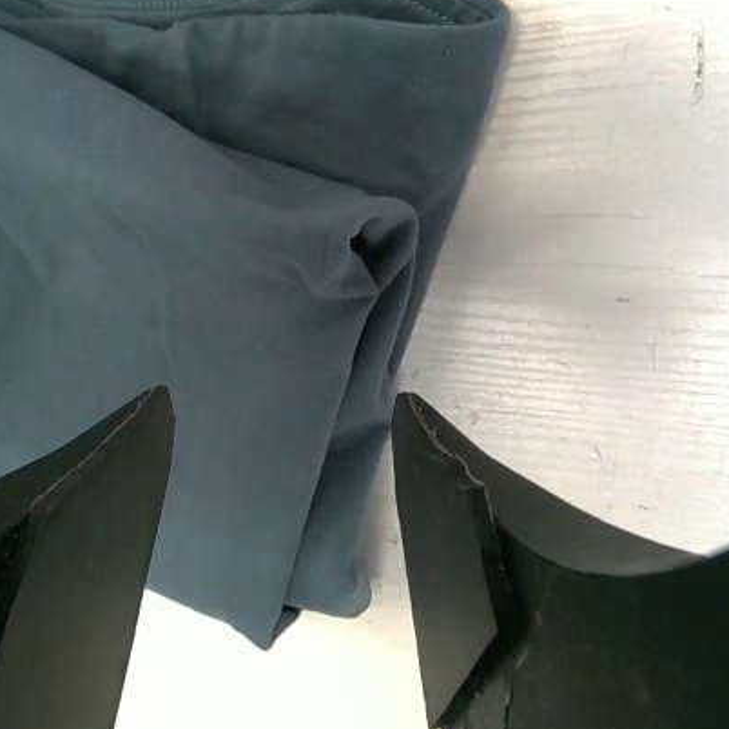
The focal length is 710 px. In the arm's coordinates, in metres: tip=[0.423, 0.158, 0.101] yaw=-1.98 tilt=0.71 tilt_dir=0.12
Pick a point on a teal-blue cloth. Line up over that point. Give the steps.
Teal-blue cloth: at (75, 165)
Going straight down, the gripper lands at: (379, 331)
Offset right in the image: about -0.091 m
Offset up in the image: about 0.046 m
Image right, in the arm's axes = (cos(yaw), sin(yaw)) = (cos(-1.98), sin(-1.98)) = (-0.398, -0.917)
Image up, in the arm's axes = (-sin(yaw), cos(yaw)) = (0.917, -0.398)
Move = offset right * image right + offset up * image up = -0.091 * (-0.398, -0.917) + 0.046 * (0.917, -0.398) = (0.078, 0.065) m
Goal = tip + move = (0.423, 0.158) + (0.078, 0.065) = (0.501, 0.223) m
Distance to move = sqrt(0.078^2 + 0.065^2) = 0.102 m
Already lined up (within 0.02 m)? 0.102 >= 0.02, so no
